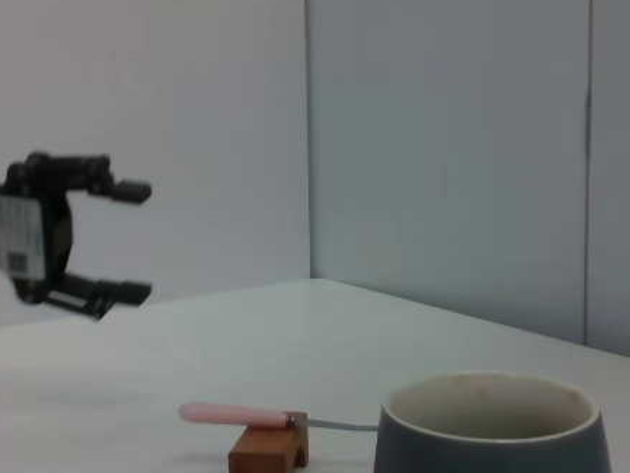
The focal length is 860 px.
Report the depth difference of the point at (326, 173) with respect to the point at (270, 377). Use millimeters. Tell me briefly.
Roughly 337 mm farther from the camera.
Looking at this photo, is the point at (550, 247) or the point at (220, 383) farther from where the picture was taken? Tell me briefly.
It would be the point at (550, 247).
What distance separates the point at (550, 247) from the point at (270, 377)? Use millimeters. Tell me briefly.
Best guess: 269 mm.
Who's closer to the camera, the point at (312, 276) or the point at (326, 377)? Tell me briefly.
The point at (326, 377) is nearer the lens.
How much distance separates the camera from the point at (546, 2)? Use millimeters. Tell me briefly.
Depth: 709 mm.
